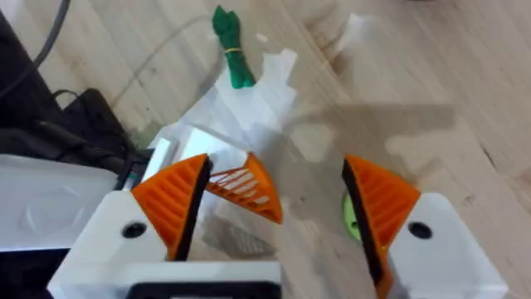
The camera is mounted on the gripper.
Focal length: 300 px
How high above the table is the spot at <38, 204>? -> about 9.2 in
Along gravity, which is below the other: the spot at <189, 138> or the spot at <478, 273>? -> the spot at <189, 138>
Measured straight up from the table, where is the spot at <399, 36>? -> about 0.0 in
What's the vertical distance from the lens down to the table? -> about 15.2 in
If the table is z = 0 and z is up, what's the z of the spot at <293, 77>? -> about 0.0 in
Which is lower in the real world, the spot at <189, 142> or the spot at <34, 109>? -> the spot at <34, 109>
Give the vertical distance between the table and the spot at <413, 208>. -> about 11.3 in
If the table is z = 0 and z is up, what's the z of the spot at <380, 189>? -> about 10.9 in
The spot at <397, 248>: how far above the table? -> about 12.0 in
